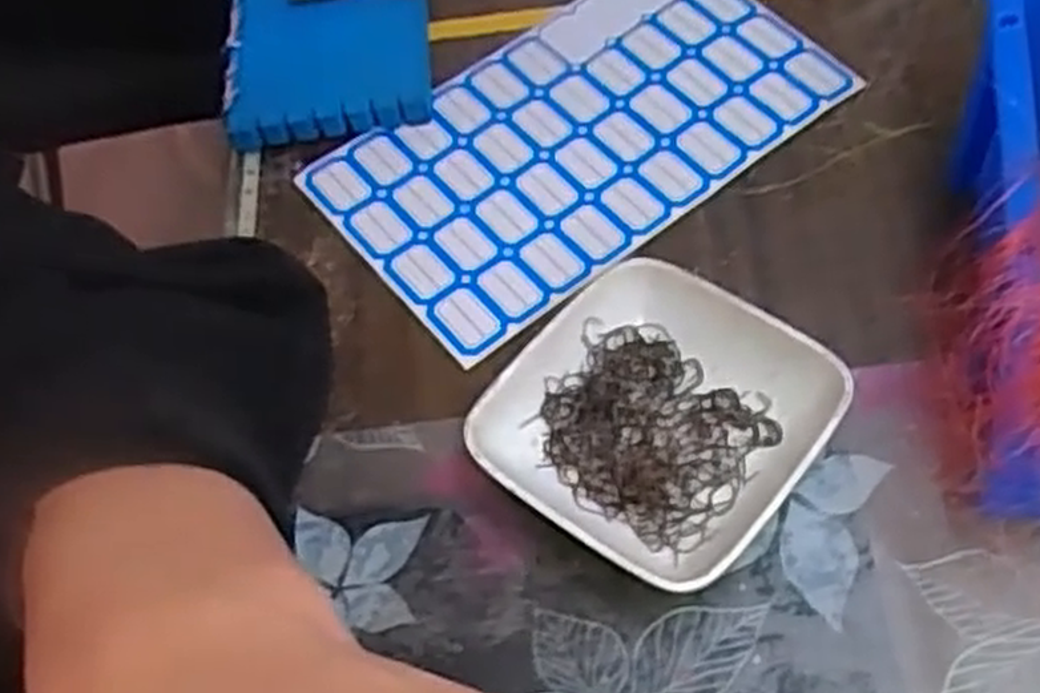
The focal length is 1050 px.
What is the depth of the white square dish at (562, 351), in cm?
34.4
